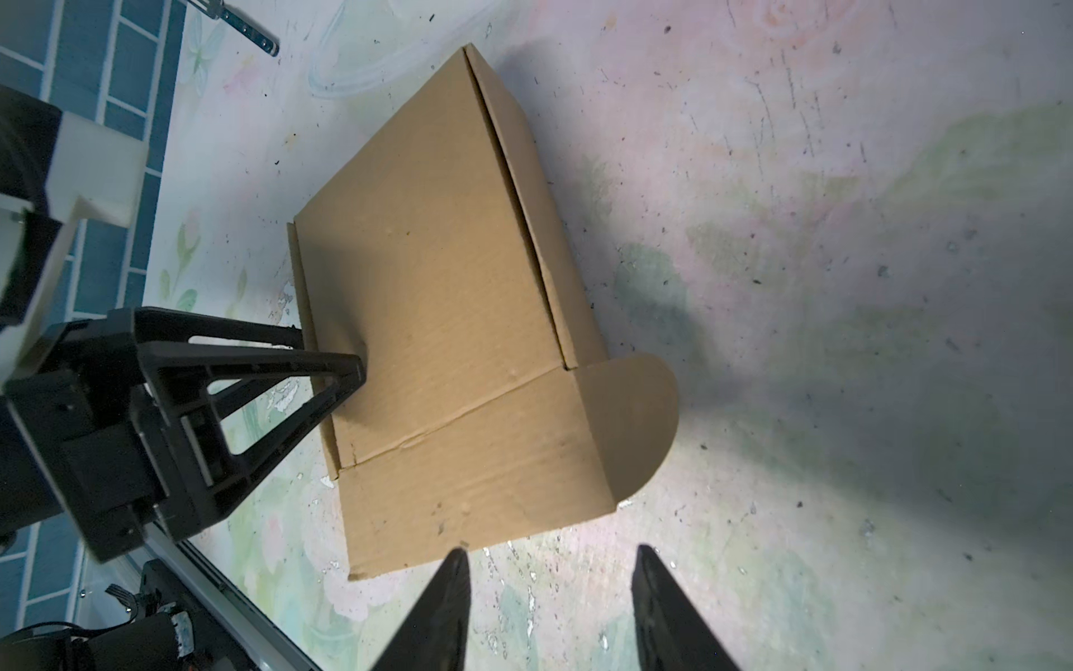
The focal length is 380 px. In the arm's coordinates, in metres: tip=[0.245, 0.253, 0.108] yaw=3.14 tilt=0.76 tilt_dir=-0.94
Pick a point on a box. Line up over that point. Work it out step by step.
Box: pixel (497, 434)
Going straight down, the gripper lands at: (600, 521)
Error right in the picture ≈ -0.043 m
Error up in the picture ≈ 0.025 m
Picture right, in the arm's axes = (cos(yaw), sin(yaw)) = (cos(3.14), sin(3.14)) = (-1.000, 0.002)
Picture up, in the arm's axes = (-sin(yaw), cos(yaw)) = (-0.002, -1.000)
Move = error right × picture right + error up × picture up = -0.043 × (-1.000, 0.002) + 0.025 × (-0.002, -1.000) = (0.043, -0.025) m
Goal = tip + move = (0.245, 0.253) + (0.043, -0.025) = (0.288, 0.228) m
Distance to move = √(0.043² + (-0.025)²) = 0.050 m
Lined up before the move (within 0.02 m)? 0.050 ≥ 0.02, so no
